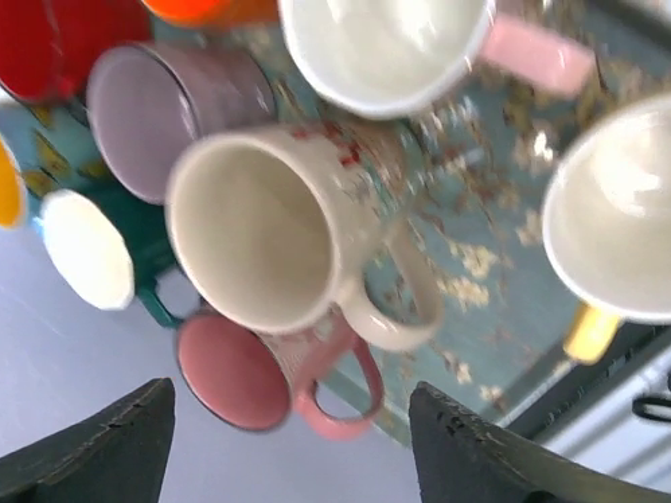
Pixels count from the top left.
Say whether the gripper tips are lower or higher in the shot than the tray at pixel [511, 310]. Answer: lower
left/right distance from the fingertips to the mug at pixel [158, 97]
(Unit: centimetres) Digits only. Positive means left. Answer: 8.6
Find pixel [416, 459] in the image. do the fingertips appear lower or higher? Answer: higher
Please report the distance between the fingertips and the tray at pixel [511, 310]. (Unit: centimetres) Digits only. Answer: 23.2
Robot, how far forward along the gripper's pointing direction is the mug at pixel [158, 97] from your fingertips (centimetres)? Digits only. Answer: 23.7
